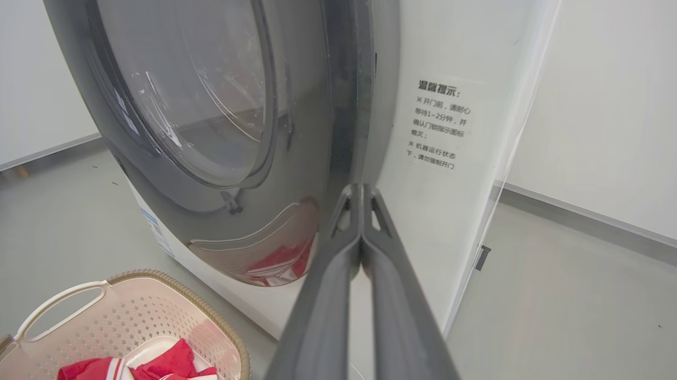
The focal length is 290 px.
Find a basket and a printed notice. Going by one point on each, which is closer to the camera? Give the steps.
Basket: at (148, 312), depth ≈ 43.6 cm
Printed notice: at (440, 124), depth ≈ 15.5 cm
Compare the depths: 15.5 < 43.6
Answer: printed notice
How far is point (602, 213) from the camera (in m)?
0.665
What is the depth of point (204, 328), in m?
0.393
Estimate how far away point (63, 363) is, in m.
0.365
